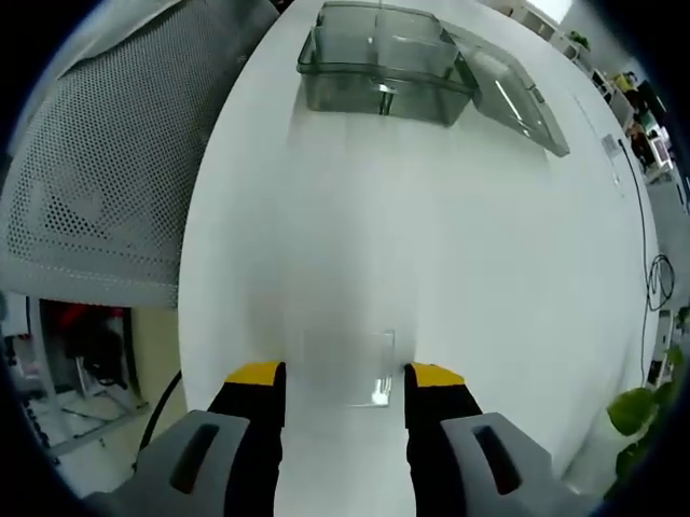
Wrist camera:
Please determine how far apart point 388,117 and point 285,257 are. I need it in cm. Close to 12.4 cm.
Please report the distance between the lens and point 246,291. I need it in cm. It's about 12.5 cm away.
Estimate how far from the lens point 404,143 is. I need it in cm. Approximately 13.9 cm.
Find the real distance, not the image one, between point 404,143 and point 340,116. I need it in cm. Roughly 5.1 cm.
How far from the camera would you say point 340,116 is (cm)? Somewhere near 14.1 cm.
